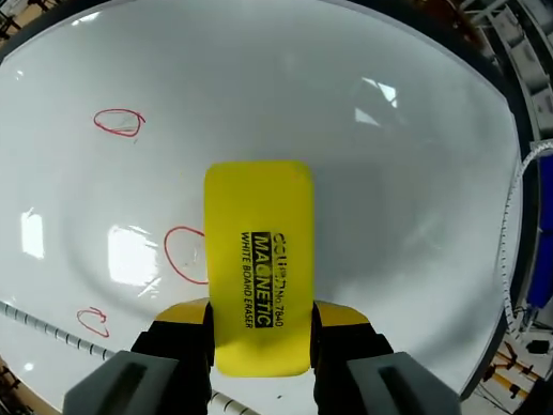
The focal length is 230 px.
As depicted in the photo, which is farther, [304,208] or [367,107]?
[367,107]

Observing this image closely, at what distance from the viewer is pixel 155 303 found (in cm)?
13.1

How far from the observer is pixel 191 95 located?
13.1 centimetres

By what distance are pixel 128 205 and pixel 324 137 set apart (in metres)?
0.139

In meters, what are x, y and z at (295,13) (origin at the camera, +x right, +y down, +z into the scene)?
(0.020, -0.164, 0.138)

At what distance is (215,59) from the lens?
0.132 m

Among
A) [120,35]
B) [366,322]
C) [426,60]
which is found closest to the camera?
[366,322]

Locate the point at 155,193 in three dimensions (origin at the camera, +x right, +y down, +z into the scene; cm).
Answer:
(-7.7, -0.9, 13.0)

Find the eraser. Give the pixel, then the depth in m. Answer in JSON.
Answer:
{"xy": [260, 265], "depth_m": 0.088}

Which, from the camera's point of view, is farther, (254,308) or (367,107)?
(367,107)

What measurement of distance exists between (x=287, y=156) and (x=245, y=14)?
129 millimetres

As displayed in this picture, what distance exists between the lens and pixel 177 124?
0.131 m

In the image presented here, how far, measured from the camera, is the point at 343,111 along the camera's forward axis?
14.4 centimetres

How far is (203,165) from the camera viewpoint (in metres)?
0.134

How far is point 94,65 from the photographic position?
0.388 ft

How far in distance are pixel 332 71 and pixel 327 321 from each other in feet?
0.526

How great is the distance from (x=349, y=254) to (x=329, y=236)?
1.9cm

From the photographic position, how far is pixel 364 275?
0.149 m
